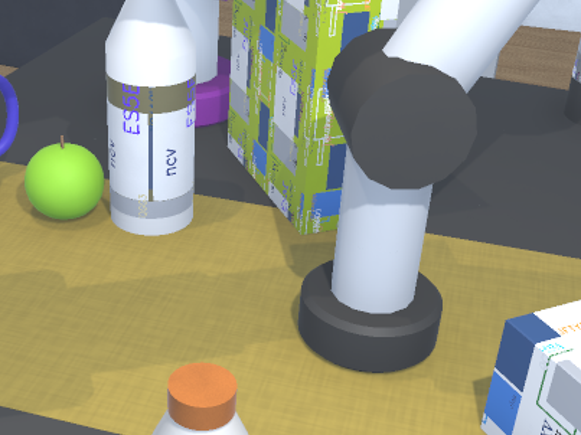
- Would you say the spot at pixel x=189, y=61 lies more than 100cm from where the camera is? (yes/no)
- No
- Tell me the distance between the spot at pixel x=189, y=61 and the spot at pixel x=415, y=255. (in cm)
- Approx. 21.9cm
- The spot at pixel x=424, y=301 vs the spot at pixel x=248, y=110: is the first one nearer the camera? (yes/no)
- Yes
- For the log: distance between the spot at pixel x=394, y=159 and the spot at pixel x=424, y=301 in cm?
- Approx. 12.1cm
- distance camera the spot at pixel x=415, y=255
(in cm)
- Approx. 58.5cm
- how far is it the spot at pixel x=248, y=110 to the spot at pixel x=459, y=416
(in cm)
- Approx. 34.5cm
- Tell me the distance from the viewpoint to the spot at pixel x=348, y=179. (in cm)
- Approx. 56.7cm
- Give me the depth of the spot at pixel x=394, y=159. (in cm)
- Approx. 52.8cm
